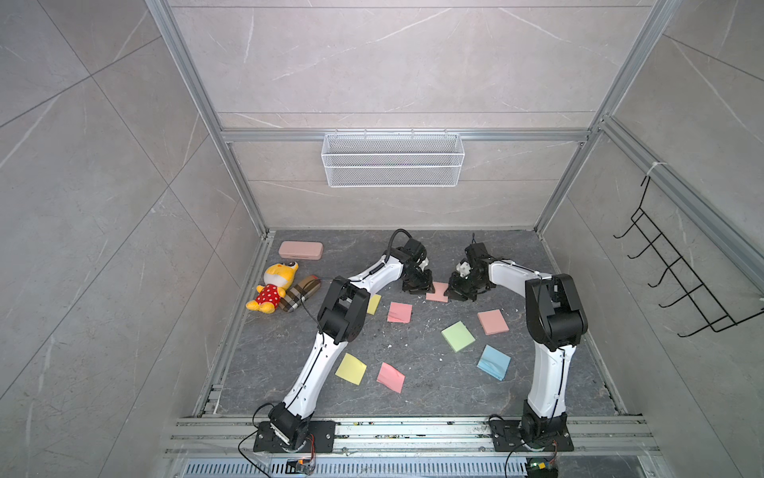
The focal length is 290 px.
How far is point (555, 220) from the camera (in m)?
1.20
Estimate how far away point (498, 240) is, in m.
1.20
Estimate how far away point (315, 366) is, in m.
0.65
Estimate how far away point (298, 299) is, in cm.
98.2
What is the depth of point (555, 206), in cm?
115.1
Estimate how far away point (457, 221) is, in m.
1.26
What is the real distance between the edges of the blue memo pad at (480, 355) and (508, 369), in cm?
8.6
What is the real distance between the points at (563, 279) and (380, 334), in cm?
55.8
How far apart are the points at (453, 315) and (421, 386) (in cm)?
25.7
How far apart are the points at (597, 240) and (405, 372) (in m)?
0.76
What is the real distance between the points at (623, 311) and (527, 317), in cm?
45.4
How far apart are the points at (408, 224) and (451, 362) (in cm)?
60.6
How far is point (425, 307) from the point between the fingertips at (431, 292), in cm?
5.8
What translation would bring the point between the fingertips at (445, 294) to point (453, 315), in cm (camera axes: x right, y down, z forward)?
2.0, 6.2, -4.2
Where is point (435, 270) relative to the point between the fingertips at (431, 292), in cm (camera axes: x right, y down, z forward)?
2.7, -7.3, 7.2
